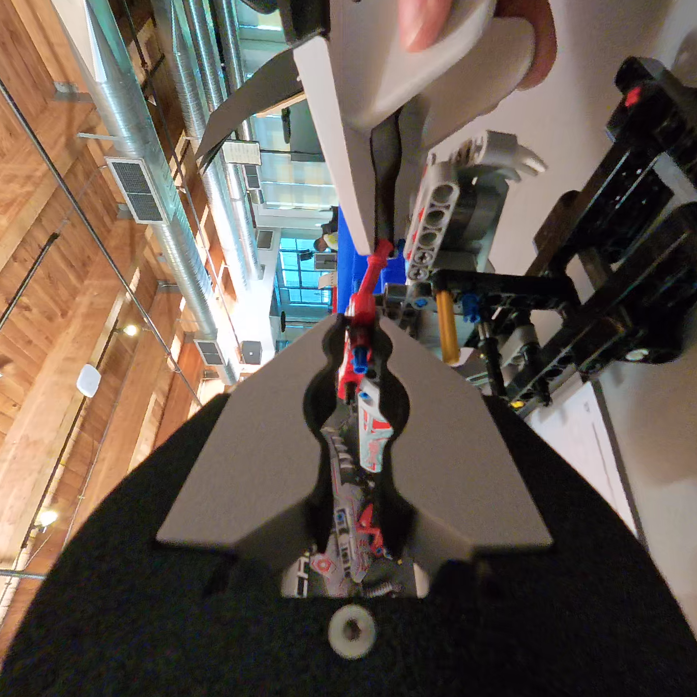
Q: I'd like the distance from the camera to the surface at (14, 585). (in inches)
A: approx. 128.8 inches
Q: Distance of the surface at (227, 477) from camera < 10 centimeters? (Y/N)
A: Y
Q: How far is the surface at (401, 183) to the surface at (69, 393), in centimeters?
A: approx. 412.8 centimeters
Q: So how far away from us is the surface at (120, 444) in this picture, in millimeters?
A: approx. 4523 millimeters
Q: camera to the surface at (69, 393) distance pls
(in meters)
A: approx. 3.456 meters
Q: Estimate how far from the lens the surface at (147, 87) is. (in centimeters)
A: approx. 454.8 centimeters
